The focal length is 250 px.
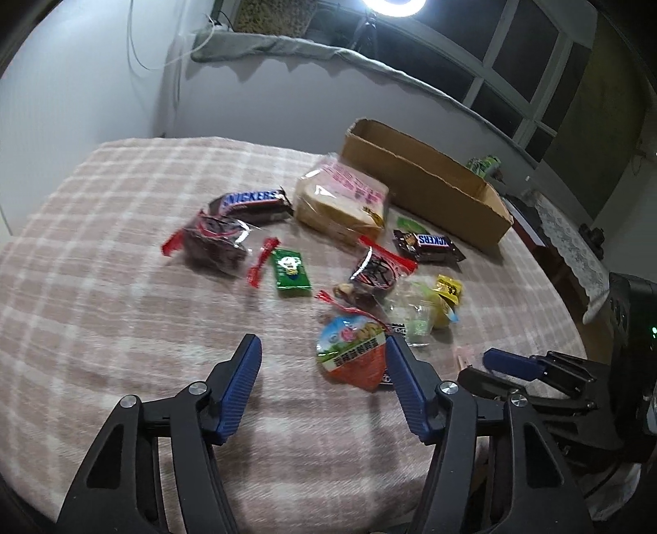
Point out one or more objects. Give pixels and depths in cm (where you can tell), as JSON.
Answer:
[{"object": "pink checked tablecloth", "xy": [103, 287]}, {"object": "white wall", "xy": [82, 82]}, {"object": "orange triangular snack pack", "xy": [353, 357], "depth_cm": 14.0}]

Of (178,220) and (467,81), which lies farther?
(467,81)

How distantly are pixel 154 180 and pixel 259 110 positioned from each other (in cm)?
54.1

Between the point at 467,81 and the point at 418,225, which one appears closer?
the point at 418,225

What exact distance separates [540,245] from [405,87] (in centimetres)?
70.5

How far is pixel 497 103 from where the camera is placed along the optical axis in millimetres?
1242

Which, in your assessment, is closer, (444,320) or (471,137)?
(444,320)

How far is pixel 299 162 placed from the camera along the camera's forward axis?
0.321 metres

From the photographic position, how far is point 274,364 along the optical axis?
13.8 centimetres

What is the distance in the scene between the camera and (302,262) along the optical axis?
19.7 cm

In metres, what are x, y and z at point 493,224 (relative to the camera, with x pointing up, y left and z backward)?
(0.064, -0.225, -0.276)

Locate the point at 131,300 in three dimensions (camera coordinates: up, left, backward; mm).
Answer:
(-18, 127, -132)

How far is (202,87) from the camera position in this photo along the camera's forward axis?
1.681 feet

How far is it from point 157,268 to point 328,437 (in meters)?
0.158

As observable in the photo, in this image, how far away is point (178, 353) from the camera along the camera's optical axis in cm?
12.3

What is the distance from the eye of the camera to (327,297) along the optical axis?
163mm

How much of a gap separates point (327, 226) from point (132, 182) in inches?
8.76

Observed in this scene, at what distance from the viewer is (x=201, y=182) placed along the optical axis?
234 millimetres
